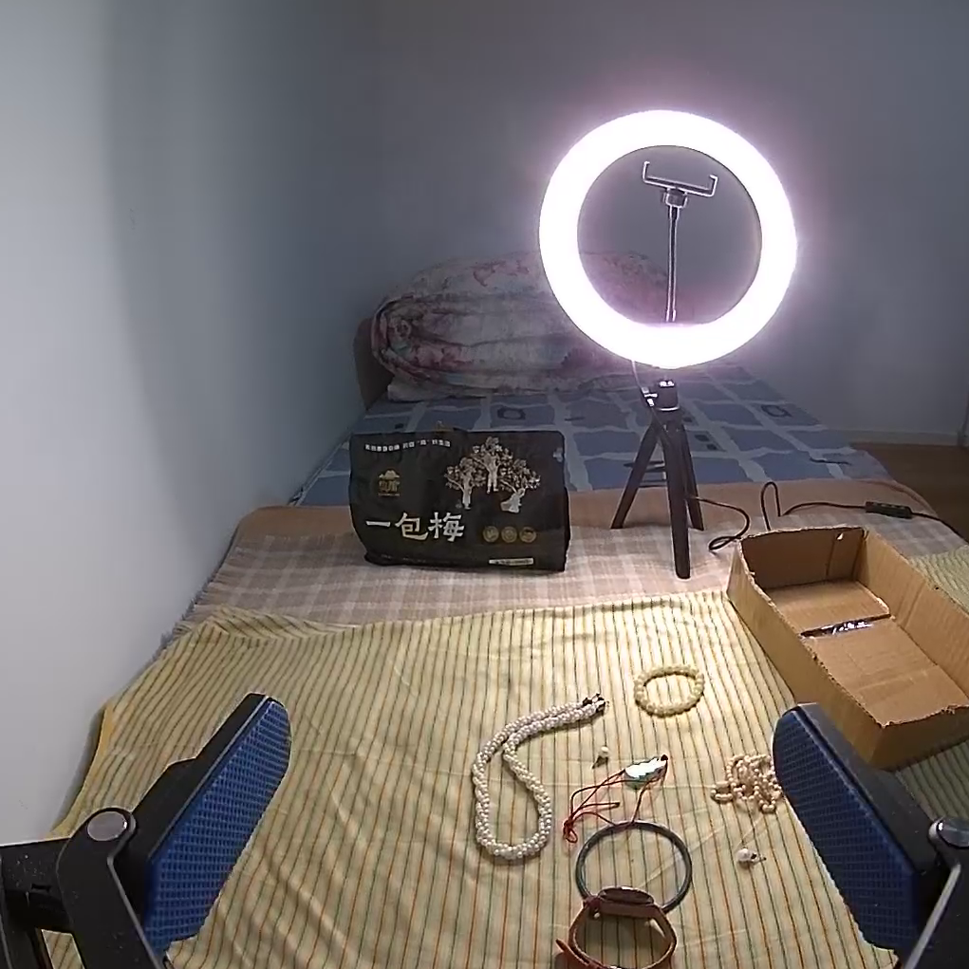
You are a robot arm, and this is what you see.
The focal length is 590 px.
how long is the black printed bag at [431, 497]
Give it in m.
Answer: around 0.239 meters
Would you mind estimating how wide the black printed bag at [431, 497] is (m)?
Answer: around 0.144 meters
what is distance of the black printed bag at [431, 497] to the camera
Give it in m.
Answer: around 0.618 meters
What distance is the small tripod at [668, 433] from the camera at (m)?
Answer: around 0.600 meters
